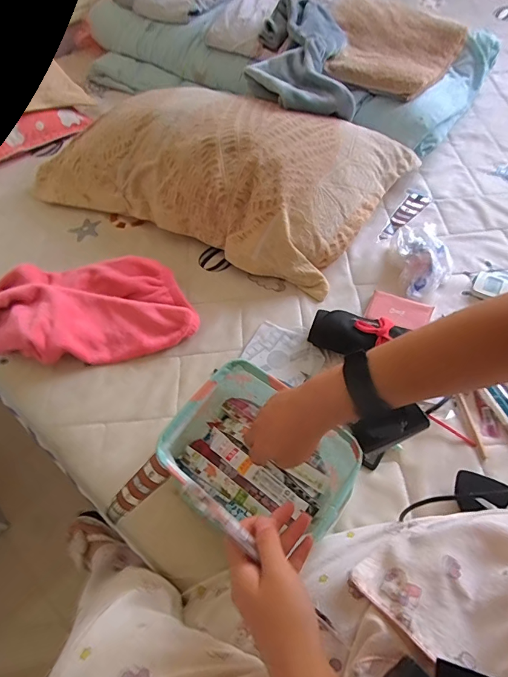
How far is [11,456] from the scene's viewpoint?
107.2 centimetres

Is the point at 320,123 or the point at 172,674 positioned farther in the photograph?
the point at 320,123

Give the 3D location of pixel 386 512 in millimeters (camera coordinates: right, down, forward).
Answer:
(175, 229, 524)

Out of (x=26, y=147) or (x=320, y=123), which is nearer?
(x=320, y=123)

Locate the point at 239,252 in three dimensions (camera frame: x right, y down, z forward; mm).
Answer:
(-27, -156, 718)

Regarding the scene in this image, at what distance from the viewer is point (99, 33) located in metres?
1.183

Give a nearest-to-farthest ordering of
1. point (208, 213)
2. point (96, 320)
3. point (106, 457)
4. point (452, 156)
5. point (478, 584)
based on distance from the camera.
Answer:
point (478, 584)
point (106, 457)
point (96, 320)
point (208, 213)
point (452, 156)

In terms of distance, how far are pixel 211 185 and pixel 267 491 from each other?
0.525m

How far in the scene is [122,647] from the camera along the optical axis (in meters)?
0.338

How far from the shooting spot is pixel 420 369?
343mm

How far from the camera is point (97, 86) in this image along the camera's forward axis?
46.71 inches

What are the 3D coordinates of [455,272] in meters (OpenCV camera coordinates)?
(0.370, -0.121, 0.727)

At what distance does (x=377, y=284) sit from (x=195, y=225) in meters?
0.362

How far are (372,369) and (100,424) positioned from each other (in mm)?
425

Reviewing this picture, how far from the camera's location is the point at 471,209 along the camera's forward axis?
2.694ft

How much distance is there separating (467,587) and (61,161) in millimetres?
1022

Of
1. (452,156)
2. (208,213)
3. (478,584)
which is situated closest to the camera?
(478,584)

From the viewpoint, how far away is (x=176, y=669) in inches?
12.64

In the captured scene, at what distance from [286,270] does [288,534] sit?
0.454 meters

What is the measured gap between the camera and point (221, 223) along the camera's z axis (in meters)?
0.736

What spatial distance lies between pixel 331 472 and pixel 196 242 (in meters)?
0.505

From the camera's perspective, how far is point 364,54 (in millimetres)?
913

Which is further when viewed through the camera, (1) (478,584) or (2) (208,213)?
(2) (208,213)
